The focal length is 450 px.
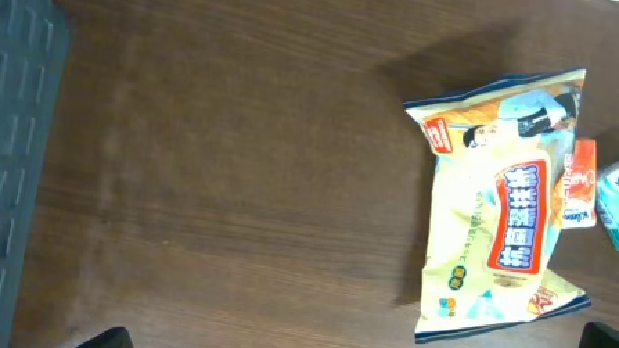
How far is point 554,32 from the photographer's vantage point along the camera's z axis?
1.233ft

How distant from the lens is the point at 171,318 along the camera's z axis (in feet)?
1.28

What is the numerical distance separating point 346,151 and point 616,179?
0.750ft

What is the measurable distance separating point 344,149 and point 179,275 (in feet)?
0.57

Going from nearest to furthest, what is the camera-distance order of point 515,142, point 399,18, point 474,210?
point 515,142, point 474,210, point 399,18

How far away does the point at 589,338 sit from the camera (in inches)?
3.30

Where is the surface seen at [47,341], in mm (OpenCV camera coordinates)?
(-215, 139, 392)

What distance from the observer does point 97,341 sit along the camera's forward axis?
0.09 metres

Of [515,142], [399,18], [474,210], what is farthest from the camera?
[399,18]

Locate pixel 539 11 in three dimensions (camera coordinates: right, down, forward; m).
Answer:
(0.201, -0.142, 0.376)

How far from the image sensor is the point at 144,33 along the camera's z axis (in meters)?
0.39

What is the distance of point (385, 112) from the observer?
0.38 m

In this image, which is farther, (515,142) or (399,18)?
(399,18)

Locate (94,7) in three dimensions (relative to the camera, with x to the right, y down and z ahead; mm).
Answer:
(-171, -133, 386)

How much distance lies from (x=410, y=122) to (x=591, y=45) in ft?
0.58

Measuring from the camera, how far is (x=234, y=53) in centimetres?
38.4

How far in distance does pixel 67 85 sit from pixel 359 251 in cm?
27.4

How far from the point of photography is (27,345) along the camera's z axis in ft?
1.29

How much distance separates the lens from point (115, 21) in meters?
0.39

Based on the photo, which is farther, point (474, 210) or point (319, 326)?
point (319, 326)

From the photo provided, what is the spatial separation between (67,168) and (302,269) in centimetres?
20.9

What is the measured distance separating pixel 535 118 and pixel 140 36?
0.32 meters

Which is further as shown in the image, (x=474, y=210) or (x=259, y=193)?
(x=259, y=193)
